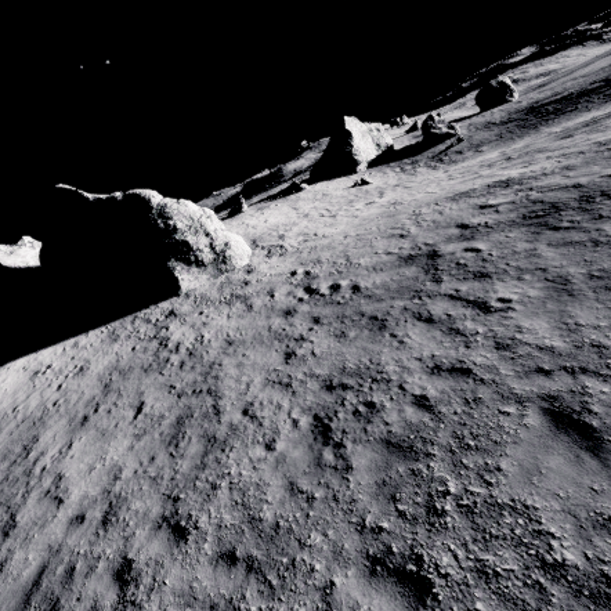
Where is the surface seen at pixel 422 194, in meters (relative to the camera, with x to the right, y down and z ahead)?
(7.01, -6.89, 27.38)

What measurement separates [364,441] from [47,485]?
7.97 m

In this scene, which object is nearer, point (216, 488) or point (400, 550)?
point (400, 550)

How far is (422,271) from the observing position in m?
14.1

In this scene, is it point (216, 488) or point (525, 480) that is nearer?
point (525, 480)

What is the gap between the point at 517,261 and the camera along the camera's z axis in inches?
474

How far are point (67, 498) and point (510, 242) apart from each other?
43.7 feet

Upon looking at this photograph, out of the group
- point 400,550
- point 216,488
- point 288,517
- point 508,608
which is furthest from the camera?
point 216,488

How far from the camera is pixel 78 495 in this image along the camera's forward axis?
389 inches

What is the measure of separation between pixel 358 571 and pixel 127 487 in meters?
5.70

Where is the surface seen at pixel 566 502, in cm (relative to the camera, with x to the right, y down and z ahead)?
(304, 229, 582)

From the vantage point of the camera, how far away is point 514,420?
23.8 feet

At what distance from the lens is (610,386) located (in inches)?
281

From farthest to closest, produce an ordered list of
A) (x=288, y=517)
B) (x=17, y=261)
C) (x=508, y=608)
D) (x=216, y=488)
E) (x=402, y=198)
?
(x=402, y=198) → (x=17, y=261) → (x=216, y=488) → (x=288, y=517) → (x=508, y=608)

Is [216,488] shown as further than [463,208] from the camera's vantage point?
No

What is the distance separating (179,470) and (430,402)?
17.3 ft

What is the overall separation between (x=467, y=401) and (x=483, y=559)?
2.85m

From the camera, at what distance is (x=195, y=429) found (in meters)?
10.6

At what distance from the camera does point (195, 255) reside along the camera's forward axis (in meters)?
22.4

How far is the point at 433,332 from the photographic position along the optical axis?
10507 mm

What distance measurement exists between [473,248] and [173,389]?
396 inches

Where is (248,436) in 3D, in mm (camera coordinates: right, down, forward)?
(-1269, 2747, 9628)

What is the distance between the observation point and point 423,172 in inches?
1907
